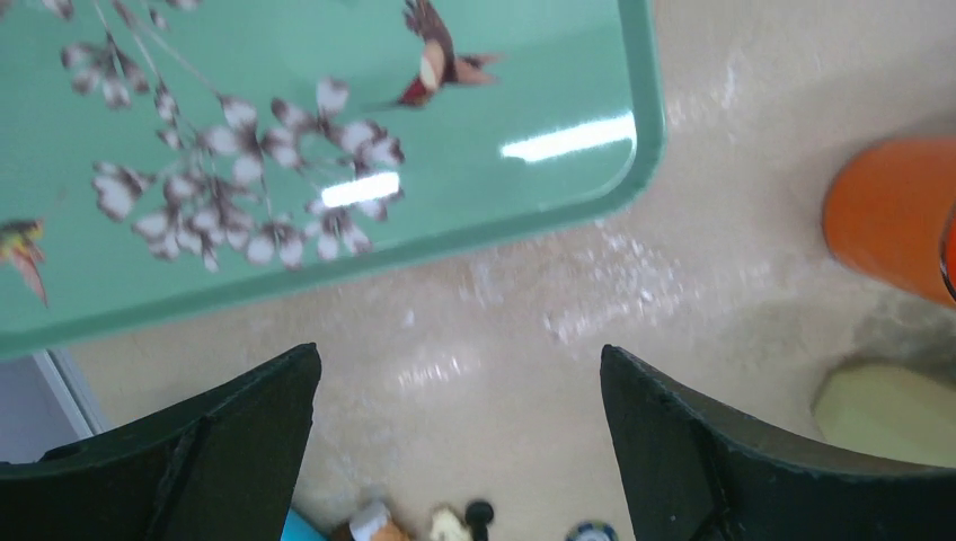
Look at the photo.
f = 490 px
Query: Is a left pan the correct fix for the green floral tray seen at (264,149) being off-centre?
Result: yes
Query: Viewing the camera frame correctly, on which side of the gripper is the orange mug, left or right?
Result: right
